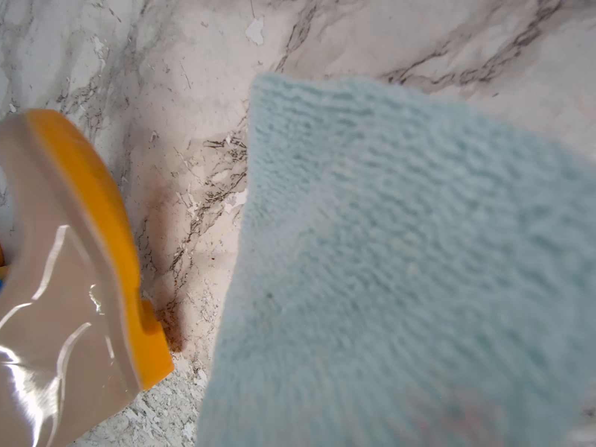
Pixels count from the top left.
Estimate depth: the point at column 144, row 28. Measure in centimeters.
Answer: Around 20.2cm.
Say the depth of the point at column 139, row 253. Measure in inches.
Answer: Around 10.4in.
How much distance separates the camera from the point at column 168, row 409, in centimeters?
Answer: Around 30.2cm.
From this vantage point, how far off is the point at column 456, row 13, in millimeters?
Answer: Around 120mm.
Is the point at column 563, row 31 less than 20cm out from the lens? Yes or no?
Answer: Yes.
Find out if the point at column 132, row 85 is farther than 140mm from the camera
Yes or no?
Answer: Yes.
